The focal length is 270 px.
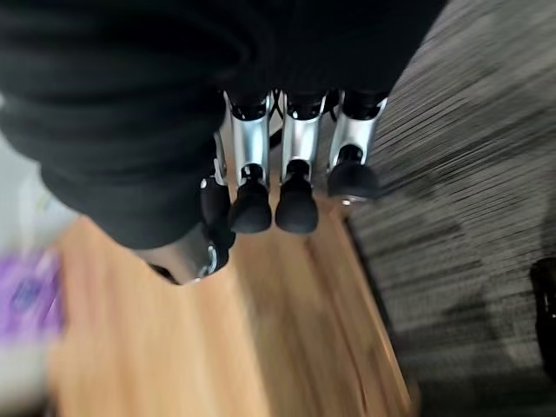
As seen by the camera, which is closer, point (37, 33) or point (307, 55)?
point (37, 33)

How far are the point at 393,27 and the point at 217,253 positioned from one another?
0.220 ft

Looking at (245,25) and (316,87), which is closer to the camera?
(245,25)

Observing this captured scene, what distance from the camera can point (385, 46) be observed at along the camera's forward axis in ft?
0.217

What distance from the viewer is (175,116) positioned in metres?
0.057

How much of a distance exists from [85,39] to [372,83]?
0.228 ft

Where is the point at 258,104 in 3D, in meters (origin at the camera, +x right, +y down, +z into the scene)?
(-0.003, -0.047, 0.110)

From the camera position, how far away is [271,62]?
64 mm

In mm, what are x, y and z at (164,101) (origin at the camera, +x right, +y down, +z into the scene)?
(-19, -23, 53)

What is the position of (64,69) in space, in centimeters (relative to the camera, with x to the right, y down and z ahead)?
(-3.1, -2.4, 4.3)

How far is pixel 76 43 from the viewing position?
4.1 cm

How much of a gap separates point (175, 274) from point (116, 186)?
0.026 metres

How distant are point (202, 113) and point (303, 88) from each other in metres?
0.032

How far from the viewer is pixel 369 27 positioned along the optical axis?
0.203ft

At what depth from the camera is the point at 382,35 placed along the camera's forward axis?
0.208 feet

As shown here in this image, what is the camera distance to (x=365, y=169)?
11.4 centimetres

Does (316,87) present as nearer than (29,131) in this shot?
No

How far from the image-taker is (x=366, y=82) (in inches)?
3.05

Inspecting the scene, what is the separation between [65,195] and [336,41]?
0.253 ft

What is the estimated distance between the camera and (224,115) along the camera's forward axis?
0.218ft
